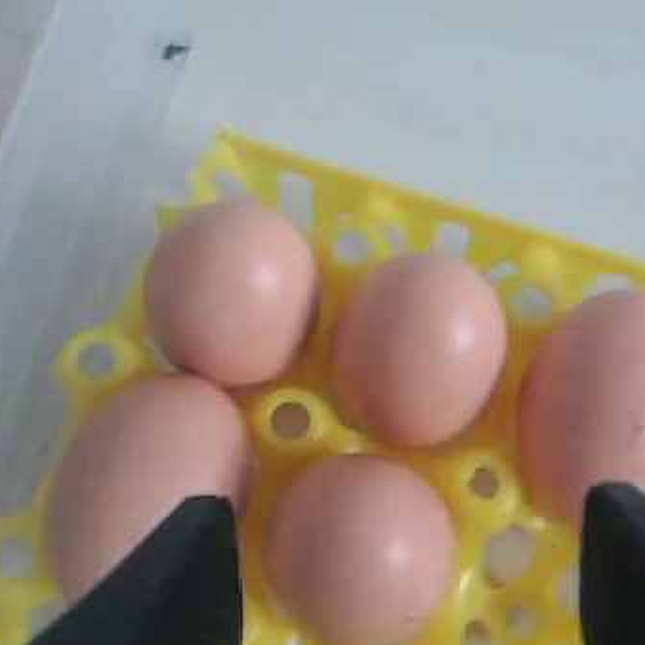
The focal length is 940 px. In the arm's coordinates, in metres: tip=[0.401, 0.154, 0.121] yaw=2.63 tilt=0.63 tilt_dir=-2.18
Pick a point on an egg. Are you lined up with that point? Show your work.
Egg: at (357, 548)
Spot straight below the gripper: (369, 561)
Error right in the picture ≈ -0.002 m
Error up in the picture ≈ 0.002 m
Picture right, in the arm's axes = (cos(yaw), sin(yaw)) = (cos(2.63), sin(2.63)) = (-0.872, 0.490)
Picture up, in the arm's axes = (-sin(yaw), cos(yaw)) = (-0.490, -0.872)
Move = error right · picture right + error up · picture up = -0.002 · (-0.872, 0.490) + 0.002 · (-0.490, -0.872) = (0.001, -0.003) m
Target = tip + move = (0.401, 0.154) + (0.001, -0.003) = (0.402, 0.151) m
Length of the move = √(0.001² + (-0.003)²) = 0.003 m
Lined up (within 0.02 m)? 0.003 < 0.02, so yes
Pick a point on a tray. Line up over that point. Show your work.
Tray: at (239, 166)
Spot straight below the gripper: (369, 561)
Error right in the picture ≈ -0.035 m
Error up in the picture ≈ 0.105 m
Picture right, in the arm's axes = (cos(yaw), sin(yaw)) = (cos(2.63), sin(2.63)) = (-0.872, 0.490)
Picture up, in the arm's axes = (-sin(yaw), cos(yaw)) = (-0.490, -0.872)
Move = error right · picture right + error up · picture up = -0.035 · (-0.872, 0.490) + 0.105 · (-0.490, -0.872) = (-0.021, -0.109) m
Target = tip + move = (0.401, 0.154) + (-0.021, -0.109) = (0.380, 0.045) m
Length of the move = √((-0.021)² + (-0.109)²) = 0.111 m
Already lined up (within 0.02 m)? 0.111 ≥ 0.02, so no
